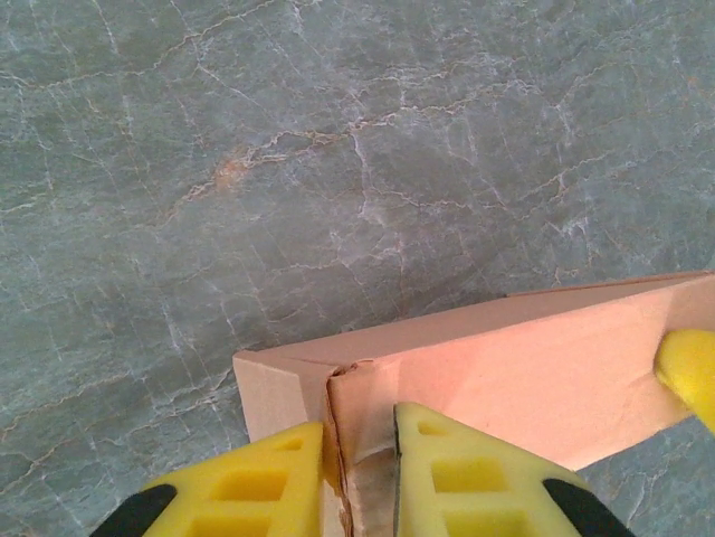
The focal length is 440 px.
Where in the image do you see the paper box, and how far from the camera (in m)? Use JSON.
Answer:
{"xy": [525, 370], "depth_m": 0.109}

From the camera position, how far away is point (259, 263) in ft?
0.60

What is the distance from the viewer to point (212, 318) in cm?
17.5

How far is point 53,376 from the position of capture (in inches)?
5.94

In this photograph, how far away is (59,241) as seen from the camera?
15.4cm

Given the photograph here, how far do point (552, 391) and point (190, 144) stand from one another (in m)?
0.15

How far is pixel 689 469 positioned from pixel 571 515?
34.0 cm

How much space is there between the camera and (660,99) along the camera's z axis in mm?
318

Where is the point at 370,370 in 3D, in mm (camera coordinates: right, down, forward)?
(4, 21, 90)

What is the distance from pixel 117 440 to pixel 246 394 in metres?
0.05

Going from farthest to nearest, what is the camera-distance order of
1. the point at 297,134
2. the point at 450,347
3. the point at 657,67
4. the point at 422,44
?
the point at 657,67 > the point at 422,44 > the point at 297,134 > the point at 450,347

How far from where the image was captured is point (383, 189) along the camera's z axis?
0.21 metres

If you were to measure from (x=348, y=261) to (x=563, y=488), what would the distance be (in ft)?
0.49

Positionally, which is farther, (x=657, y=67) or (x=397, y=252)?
(x=657, y=67)

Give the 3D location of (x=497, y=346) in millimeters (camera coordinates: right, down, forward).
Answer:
(35, 18, 105)

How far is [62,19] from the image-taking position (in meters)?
0.16

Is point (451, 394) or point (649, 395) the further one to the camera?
point (649, 395)

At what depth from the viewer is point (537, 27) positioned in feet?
0.88
